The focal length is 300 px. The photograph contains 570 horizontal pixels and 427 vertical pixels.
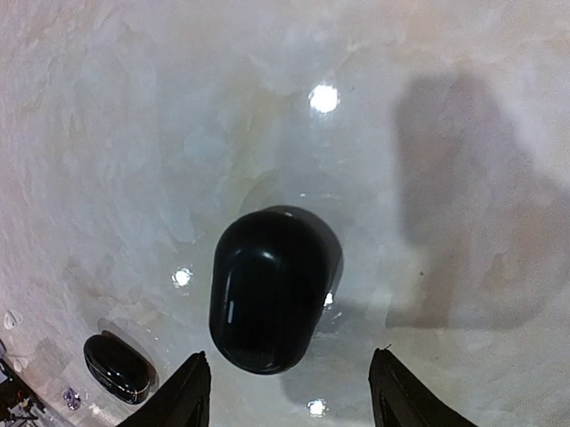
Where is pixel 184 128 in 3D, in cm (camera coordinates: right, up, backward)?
(-3.9, 3.2, -11.0)

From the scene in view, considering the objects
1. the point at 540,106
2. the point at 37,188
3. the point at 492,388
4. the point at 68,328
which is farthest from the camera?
the point at 68,328

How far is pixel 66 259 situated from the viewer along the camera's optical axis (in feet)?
0.545

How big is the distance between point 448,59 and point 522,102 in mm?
28

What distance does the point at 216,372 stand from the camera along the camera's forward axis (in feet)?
0.479

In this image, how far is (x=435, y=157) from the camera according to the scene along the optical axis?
0.282 feet

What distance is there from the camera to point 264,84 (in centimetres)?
9.6

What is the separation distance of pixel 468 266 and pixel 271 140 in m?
0.081

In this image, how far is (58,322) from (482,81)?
0.325 meters

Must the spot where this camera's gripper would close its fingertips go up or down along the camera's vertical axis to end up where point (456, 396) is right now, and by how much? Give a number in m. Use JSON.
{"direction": "down", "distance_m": 0.032}

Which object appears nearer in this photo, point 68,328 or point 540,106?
point 540,106

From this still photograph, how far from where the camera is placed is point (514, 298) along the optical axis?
8.8 centimetres

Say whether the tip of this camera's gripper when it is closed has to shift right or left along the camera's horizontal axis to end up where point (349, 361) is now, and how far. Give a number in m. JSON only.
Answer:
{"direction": "right", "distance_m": 0.026}

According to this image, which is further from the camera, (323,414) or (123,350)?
(123,350)

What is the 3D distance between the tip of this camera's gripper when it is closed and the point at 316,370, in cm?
3.8

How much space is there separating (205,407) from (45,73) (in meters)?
0.196

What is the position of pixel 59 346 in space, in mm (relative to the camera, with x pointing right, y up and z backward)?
(-227, -134, -224)

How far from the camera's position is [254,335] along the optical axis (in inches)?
3.76

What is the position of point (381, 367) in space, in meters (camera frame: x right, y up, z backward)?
(0.031, -0.050, -0.086)

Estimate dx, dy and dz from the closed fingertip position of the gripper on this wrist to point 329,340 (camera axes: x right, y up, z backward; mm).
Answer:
(16, 0, -24)

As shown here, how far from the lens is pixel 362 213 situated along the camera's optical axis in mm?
98

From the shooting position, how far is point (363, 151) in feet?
0.304

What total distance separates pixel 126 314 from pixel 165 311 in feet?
0.119

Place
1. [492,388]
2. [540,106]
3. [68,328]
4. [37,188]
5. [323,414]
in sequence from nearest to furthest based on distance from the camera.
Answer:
1. [540,106]
2. [492,388]
3. [323,414]
4. [37,188]
5. [68,328]

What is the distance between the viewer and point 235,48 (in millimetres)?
95

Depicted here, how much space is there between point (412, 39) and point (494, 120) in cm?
3.6
